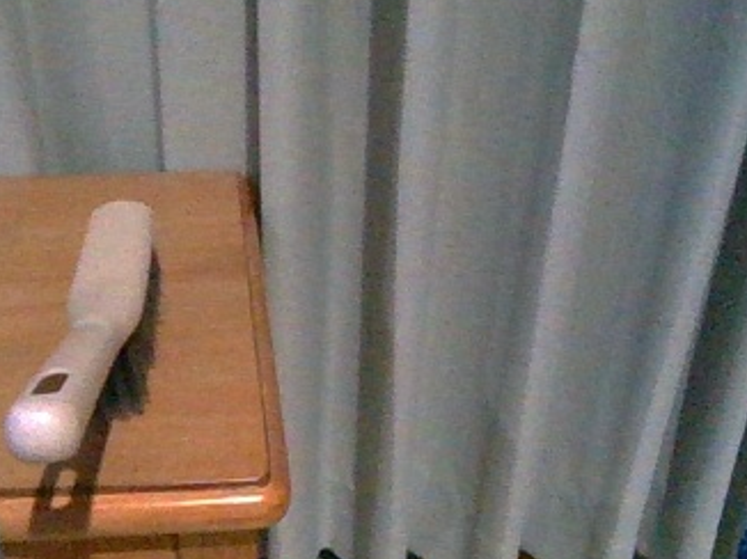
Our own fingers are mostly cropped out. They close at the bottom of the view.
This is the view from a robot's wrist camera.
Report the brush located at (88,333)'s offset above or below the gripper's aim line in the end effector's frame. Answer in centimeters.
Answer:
Go 12.7 cm down.
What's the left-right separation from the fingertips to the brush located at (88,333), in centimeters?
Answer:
Looks like 9.6 cm left.
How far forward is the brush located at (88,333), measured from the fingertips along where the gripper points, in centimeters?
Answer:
27.0 cm or so.
